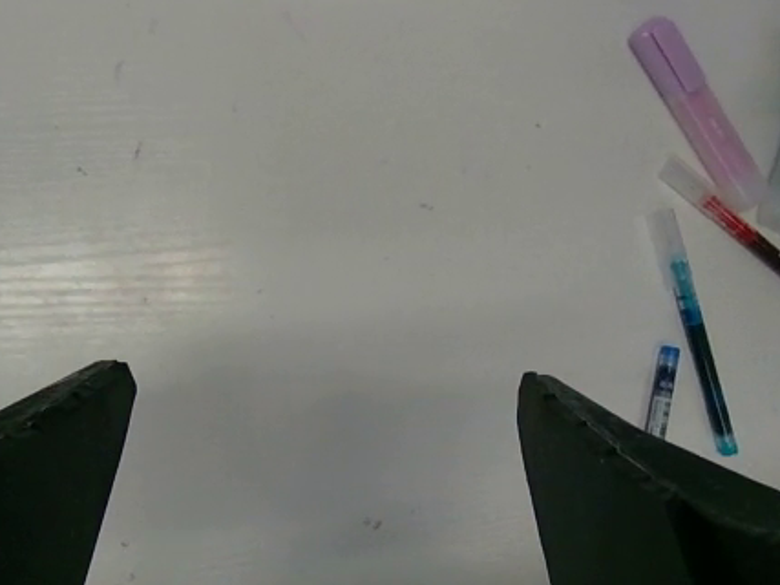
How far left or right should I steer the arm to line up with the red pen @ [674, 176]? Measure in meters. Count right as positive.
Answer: +0.185
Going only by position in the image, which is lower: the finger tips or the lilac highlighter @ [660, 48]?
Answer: the finger tips
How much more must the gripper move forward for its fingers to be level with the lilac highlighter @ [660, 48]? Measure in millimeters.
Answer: 273
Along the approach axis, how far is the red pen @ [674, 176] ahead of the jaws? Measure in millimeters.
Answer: 225
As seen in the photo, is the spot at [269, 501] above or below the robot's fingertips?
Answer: below
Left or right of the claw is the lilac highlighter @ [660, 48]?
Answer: right
